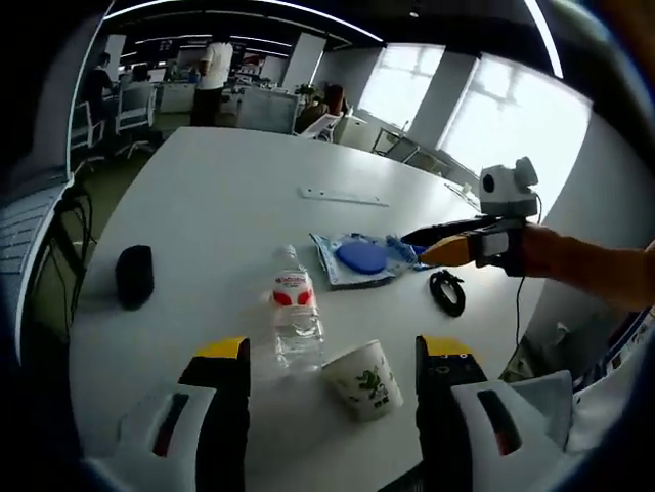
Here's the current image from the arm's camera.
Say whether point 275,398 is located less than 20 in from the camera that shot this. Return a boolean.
True
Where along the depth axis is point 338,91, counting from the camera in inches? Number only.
69.2
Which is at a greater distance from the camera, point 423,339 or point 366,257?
point 366,257
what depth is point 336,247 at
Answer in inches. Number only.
15.9
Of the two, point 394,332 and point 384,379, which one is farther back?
point 394,332
